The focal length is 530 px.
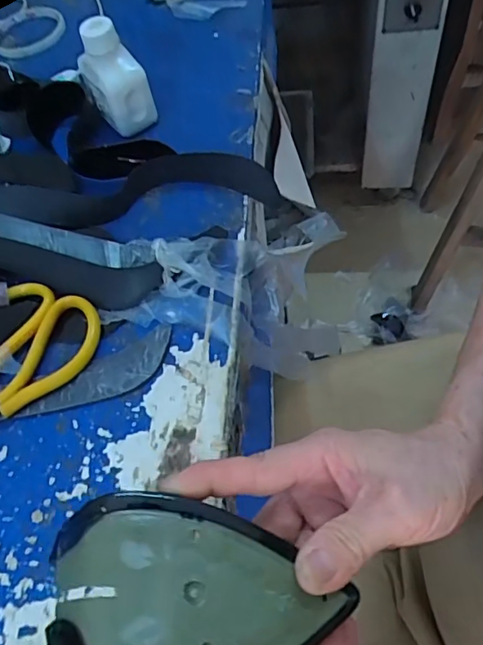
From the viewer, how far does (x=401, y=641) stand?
36.4 cm

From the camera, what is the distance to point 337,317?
1.277 metres

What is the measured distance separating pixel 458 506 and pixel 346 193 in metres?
1.149

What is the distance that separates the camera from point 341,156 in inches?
53.66

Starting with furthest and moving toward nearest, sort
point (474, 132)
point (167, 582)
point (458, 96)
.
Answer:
point (458, 96) → point (474, 132) → point (167, 582)

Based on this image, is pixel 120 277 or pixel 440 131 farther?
pixel 440 131

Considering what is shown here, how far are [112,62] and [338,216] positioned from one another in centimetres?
92.2

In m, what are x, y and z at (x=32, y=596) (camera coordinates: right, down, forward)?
(-0.126, 0.164, 0.320)

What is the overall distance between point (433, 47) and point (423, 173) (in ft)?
1.140

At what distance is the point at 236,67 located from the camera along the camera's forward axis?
550mm

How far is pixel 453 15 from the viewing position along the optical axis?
1.019 meters

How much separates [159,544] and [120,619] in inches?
1.18

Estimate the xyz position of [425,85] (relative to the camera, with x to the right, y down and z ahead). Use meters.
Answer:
(0.369, -0.474, 1.070)

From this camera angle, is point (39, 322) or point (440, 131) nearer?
point (39, 322)

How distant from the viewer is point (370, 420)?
47.7cm

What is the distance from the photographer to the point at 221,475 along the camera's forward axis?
0.788 feet

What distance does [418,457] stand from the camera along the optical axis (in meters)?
0.245

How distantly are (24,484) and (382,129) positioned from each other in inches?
39.57

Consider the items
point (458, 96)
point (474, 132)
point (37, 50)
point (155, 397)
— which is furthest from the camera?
point (458, 96)

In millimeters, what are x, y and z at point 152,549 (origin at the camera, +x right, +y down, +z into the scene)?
(-36, 93, 218)

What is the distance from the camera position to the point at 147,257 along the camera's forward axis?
419 millimetres

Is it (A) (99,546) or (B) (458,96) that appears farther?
(B) (458,96)

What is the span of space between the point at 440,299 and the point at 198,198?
75.9 centimetres
